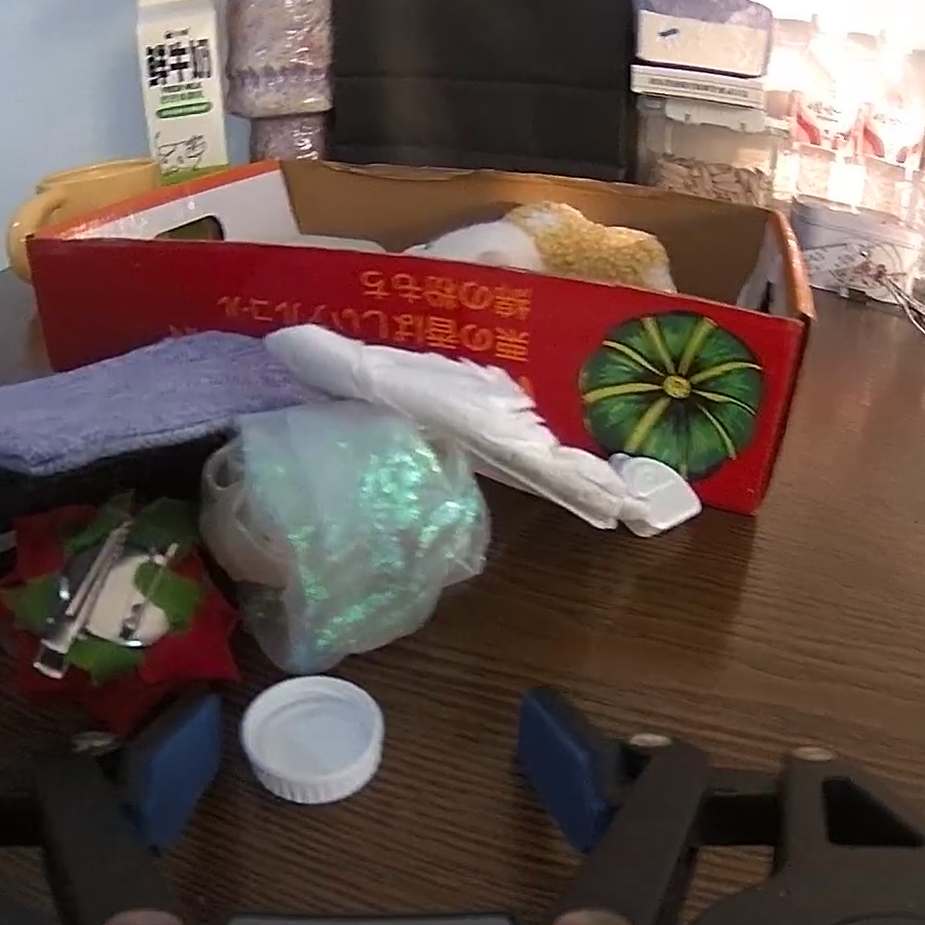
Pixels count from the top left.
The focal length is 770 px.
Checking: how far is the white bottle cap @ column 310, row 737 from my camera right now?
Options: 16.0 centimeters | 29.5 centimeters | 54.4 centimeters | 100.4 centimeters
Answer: 16.0 centimeters
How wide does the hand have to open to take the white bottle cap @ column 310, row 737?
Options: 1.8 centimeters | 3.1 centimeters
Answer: 3.1 centimeters
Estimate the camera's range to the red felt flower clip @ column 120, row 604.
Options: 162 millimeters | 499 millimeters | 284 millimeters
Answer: 162 millimeters
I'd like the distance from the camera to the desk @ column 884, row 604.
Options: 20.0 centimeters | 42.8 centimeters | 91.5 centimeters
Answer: 20.0 centimeters
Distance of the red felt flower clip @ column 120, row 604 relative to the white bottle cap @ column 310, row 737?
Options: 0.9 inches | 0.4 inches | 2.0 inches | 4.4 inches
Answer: 2.0 inches
